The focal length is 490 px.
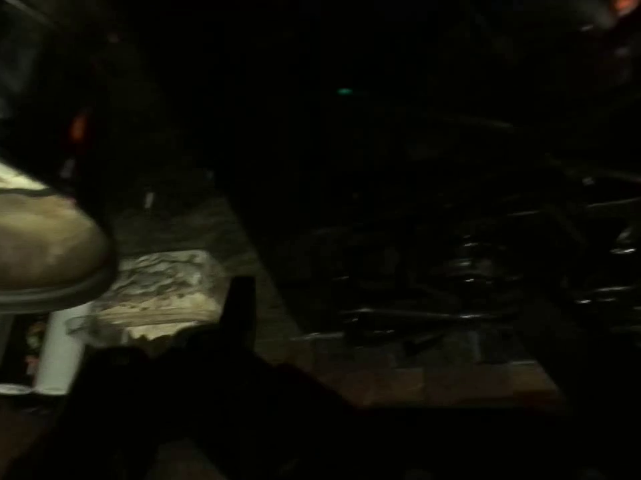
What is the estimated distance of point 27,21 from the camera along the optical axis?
207mm

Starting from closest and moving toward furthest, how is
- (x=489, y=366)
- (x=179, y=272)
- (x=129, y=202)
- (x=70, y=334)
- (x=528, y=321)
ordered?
(x=528, y=321) → (x=129, y=202) → (x=179, y=272) → (x=70, y=334) → (x=489, y=366)

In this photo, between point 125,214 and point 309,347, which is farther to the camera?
point 309,347

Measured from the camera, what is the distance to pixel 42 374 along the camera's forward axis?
17.85 inches

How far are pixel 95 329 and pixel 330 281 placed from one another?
0.220 meters

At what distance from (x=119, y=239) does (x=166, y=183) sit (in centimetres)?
9.8

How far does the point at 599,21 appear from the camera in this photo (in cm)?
20.7

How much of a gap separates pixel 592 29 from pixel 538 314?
0.133 meters

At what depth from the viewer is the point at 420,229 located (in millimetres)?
339

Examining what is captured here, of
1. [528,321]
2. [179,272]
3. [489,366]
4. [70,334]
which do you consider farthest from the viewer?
[489,366]

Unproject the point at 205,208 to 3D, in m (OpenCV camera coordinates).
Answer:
(-0.085, -0.023, 0.355)

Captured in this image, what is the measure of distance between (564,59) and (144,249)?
32.9 cm

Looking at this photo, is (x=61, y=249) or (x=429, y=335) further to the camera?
(x=429, y=335)

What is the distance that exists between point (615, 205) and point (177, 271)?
0.318 m

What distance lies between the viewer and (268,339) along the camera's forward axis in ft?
2.023

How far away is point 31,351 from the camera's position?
1.513 feet

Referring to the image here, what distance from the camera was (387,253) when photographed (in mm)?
371

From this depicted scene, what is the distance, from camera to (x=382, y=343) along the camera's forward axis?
469 mm

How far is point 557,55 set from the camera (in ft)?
0.718

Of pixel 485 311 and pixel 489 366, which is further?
pixel 489 366

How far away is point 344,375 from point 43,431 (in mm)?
355

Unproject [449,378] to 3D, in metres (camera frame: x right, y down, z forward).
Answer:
(0.162, 0.175, 0.629)

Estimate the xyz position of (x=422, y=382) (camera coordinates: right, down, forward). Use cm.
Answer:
(12.8, 18.1, 63.0)
